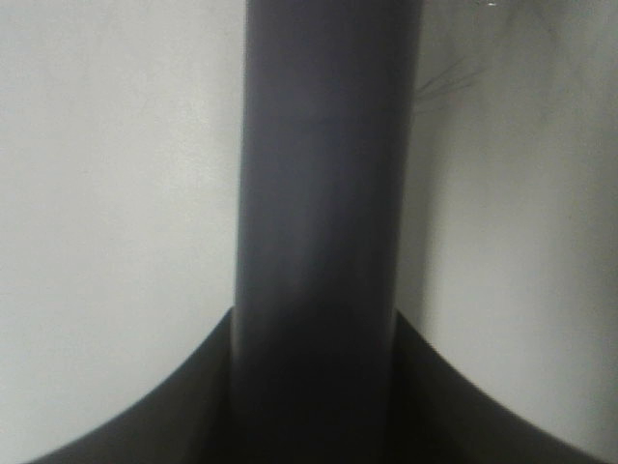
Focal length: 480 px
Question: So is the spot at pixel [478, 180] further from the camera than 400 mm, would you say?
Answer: No.

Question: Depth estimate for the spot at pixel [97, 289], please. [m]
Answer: 0.21 m.

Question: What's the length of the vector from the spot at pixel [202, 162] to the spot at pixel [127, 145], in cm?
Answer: That's roughly 3 cm.

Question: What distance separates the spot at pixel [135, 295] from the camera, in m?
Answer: Maybe 0.21 m.

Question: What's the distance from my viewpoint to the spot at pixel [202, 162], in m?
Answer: Somewhere near 0.19 m.

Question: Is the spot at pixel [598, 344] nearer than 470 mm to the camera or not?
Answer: Yes.

